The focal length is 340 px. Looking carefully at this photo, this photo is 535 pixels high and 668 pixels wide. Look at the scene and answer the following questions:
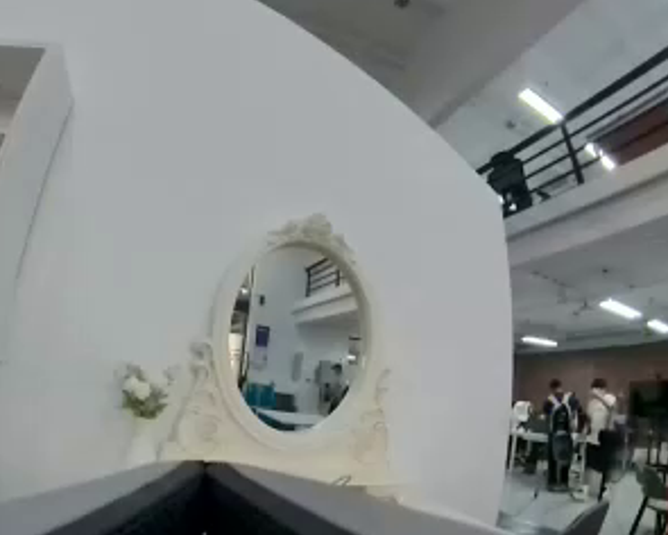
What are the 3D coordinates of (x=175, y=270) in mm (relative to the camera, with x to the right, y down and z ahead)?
(-428, 6, 866)

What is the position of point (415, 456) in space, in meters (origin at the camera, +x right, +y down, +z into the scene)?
(0.305, 0.622, 1.111)

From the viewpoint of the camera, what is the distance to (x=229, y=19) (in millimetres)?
1259

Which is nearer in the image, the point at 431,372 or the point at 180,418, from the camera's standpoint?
the point at 180,418

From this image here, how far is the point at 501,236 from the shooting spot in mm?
1701

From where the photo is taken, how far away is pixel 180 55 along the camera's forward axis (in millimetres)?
1074

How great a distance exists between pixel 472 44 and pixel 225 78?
4293 mm

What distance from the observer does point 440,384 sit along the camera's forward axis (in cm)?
124.0

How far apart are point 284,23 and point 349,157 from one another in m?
0.751

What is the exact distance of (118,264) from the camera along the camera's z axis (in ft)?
2.584

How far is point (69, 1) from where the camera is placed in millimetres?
893

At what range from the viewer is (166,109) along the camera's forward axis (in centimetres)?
98.3

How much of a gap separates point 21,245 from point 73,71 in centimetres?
66.3

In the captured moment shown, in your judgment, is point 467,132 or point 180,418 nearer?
point 180,418

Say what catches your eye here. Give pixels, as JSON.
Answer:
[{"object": "mirror", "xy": [297, 334]}]

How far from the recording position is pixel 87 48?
2.917 ft

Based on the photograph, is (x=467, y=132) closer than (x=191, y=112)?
No

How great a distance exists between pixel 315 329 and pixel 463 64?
15.328ft
